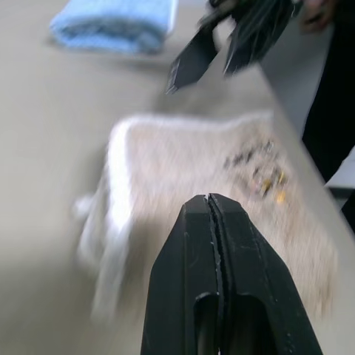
**What depth does the camera see the towel near column 201, row 163 at, in m?**
0.198

**Between the point at column 208, row 60 and the point at column 84, row 37, which is nearer the lens?**
point at column 208, row 60

**Please report the distance between the lens and the point at column 106, row 315. [m]**
0.140

**How far back from the lens is the point at column 45, row 243, in m?**
0.171

**Is the camera more than 0.69 m away from the point at column 96, row 32? (yes/no)**
no

**From this vantage point, how far off is the point at column 200, row 63, in m?**
0.245

**Along the viewing direction, how far away is the point at column 78, row 234, in m?**
0.174

**Say how far the towel near column 201, row 163 is from the point at column 45, row 243. [m]**
0.109

